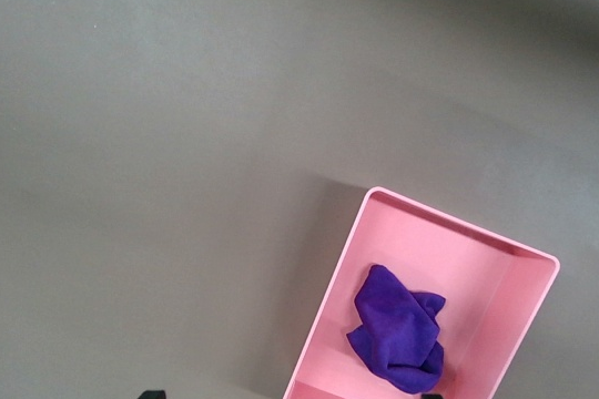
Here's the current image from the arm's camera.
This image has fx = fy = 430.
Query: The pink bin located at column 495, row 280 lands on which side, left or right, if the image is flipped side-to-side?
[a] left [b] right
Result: a
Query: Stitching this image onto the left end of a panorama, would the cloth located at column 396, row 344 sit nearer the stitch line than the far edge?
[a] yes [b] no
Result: a
